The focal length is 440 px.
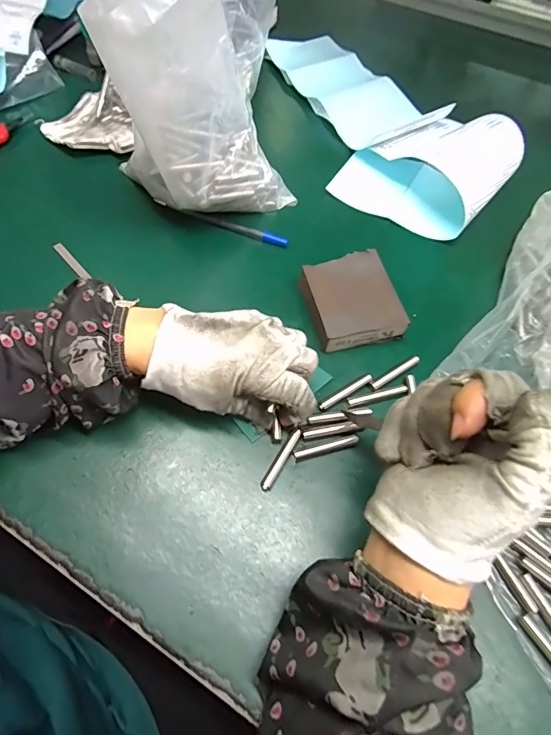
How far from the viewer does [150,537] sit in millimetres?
288

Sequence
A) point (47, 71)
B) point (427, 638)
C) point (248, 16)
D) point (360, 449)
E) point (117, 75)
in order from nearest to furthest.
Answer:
point (427, 638), point (117, 75), point (360, 449), point (248, 16), point (47, 71)

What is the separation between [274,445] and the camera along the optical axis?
32.2cm

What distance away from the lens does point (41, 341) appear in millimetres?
267

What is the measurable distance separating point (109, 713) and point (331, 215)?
1.536ft

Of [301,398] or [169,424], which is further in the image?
[169,424]

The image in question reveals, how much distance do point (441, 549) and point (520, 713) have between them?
0.456 ft

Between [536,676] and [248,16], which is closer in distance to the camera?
[536,676]

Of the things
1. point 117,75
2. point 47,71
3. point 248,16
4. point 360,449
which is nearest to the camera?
point 117,75

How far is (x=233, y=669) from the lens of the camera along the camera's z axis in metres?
0.26

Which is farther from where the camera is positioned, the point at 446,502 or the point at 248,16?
the point at 248,16

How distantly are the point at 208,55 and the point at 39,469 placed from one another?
307 mm

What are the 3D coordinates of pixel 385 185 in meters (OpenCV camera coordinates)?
(0.116, -0.193, 0.464)

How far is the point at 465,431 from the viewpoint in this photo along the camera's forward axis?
0.20 meters

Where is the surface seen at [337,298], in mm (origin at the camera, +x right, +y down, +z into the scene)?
(50, -56, 358)

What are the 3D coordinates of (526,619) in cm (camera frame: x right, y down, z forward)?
(15.0, 15.1, 27.4)

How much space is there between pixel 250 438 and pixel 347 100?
17.27 inches

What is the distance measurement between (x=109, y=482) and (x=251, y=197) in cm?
27.9

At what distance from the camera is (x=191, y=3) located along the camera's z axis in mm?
265

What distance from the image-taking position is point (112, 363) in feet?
0.91

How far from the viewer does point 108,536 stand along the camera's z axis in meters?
0.29

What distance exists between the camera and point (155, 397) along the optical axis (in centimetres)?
33.0

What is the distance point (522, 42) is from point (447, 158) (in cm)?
42.9
